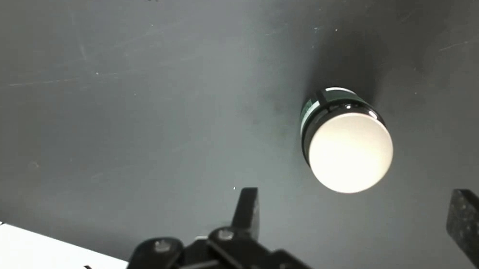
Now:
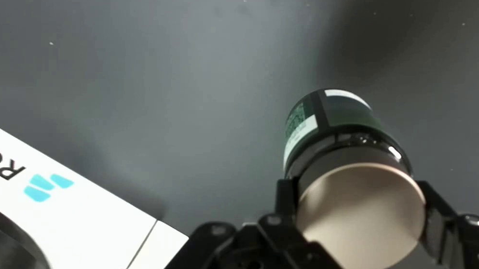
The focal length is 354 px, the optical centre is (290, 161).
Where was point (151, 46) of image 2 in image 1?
hidden
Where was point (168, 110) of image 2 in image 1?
[353, 218]
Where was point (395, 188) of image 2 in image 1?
moved
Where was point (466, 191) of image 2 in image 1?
out of view
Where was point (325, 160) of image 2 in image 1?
moved
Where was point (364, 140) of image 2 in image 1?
moved
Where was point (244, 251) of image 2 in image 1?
on the gripper
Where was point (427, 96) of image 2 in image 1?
out of view
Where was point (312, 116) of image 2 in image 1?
moved
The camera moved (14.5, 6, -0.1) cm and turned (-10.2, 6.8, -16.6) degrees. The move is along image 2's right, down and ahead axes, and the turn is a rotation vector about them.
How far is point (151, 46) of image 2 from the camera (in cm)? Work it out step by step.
Same point in image 1: hidden, so can't triangulate
Depth ≈ 35.5 cm
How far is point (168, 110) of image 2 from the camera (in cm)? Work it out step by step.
Same point in image 1: (353, 218)
Lens distortion: small
With the camera's turn undone = (353, 218) rotated by (10.2, -6.8, 16.6) degrees = (301, 164)
Shift in x = 301 − 168 = 133 px
Pixels from centre = 301 − 290 = 11 px
Depth = (focal length × move right − pixels from centre × move ahead) / shift = (354 × 14.5 − 11 × (-0.1)) / 133 = (5133 − (-1.1)) / 133 = 5134.1 / 133 = 38.6 cm
